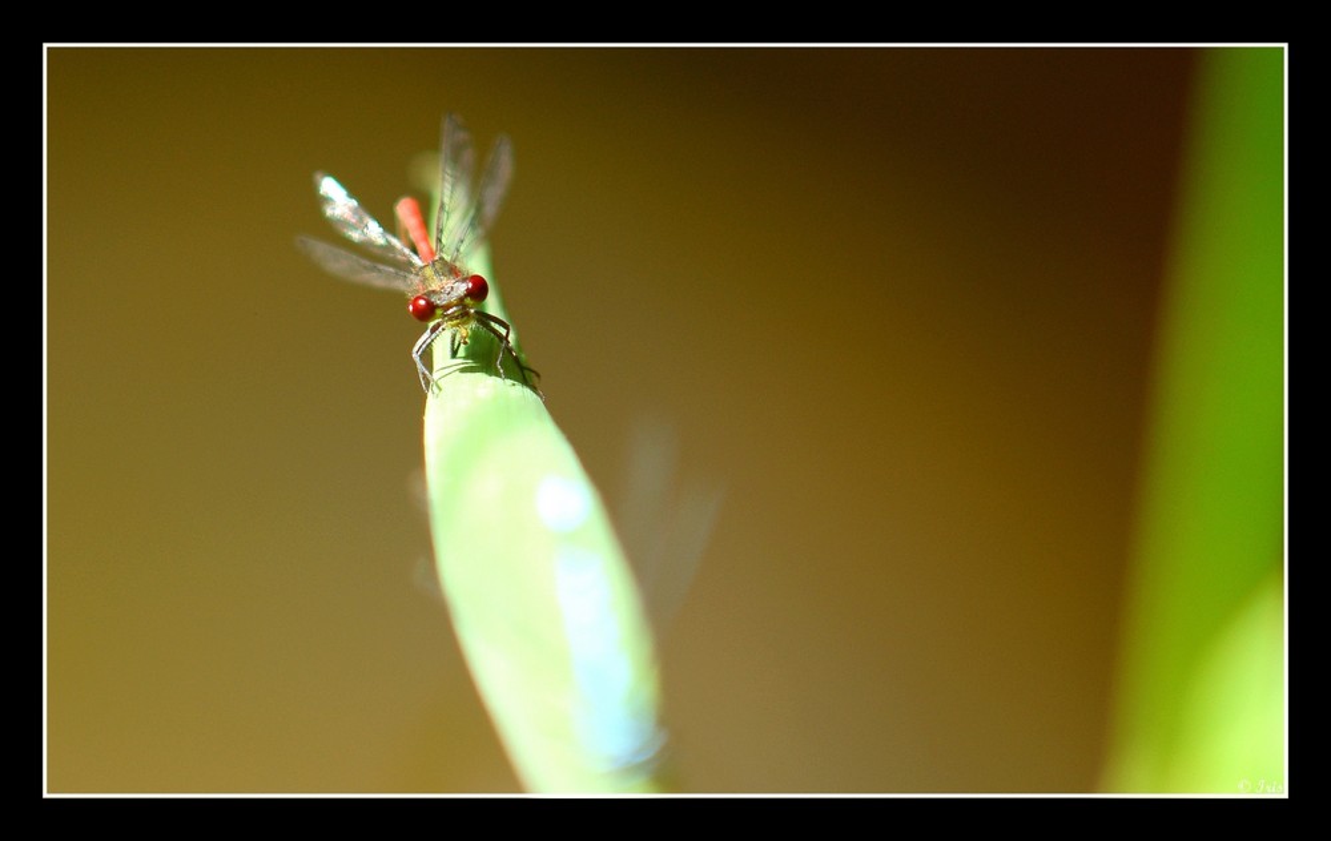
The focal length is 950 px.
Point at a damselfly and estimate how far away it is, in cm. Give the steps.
Location: (430, 258)
Edges: (433, 386), (443, 120)
Size in the image = sqrt((443 - 433)^2 + (386 - 120)^2) = 266 px
True size ≈ 1.3 cm
Distance from the camera = focal length * true size / size in the image = 950 * 1.3 / 266 = 4.6 cm
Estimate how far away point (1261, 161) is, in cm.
4.7
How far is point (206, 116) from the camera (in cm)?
4.6
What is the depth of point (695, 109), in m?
0.049
